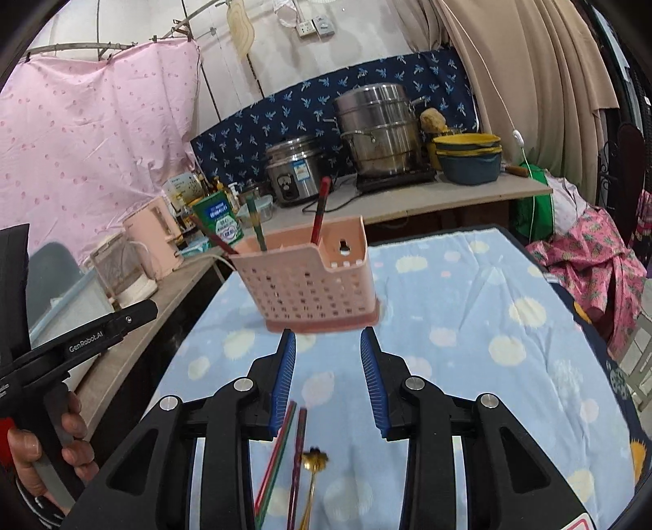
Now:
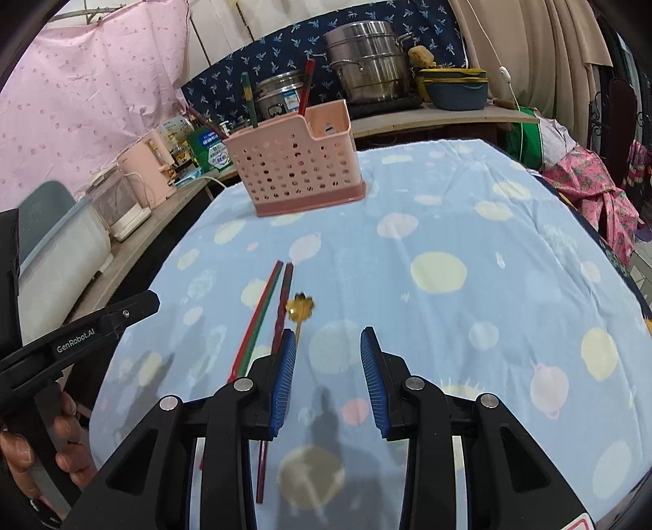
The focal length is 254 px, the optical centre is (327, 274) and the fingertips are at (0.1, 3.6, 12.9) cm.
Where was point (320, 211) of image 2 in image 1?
[333, 339]
